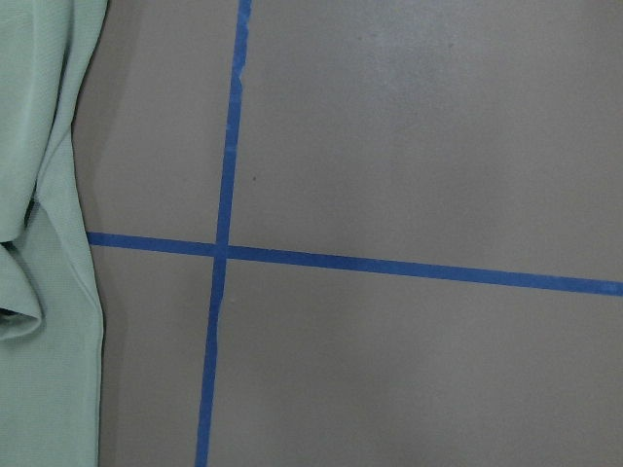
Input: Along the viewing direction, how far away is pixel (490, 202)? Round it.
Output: 33 cm
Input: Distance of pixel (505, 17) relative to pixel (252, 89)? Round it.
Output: 19 cm
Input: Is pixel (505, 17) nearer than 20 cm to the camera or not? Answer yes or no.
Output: No
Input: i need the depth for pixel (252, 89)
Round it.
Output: 34 cm
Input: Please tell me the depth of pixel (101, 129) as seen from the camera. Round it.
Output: 35 cm
